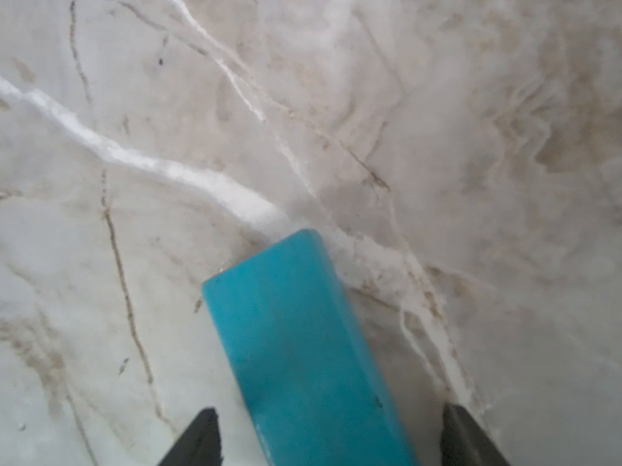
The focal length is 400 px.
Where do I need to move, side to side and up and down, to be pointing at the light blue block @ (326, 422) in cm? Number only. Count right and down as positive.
(-0.2, -1.1)
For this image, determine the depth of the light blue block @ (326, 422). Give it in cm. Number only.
8.4
